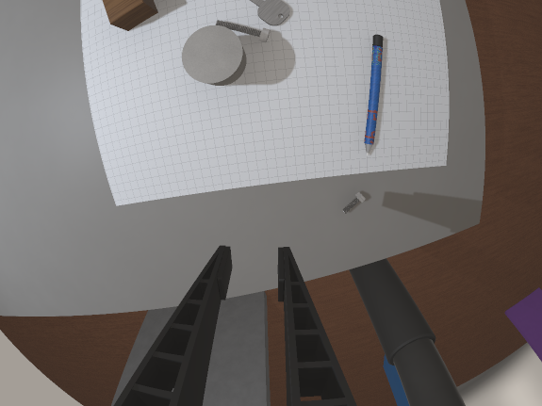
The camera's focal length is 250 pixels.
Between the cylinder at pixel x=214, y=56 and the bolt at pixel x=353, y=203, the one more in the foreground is the cylinder.
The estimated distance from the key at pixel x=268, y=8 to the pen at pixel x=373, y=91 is 10.9 centimetres.
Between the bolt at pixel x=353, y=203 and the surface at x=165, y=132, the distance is 18.0 centimetres.
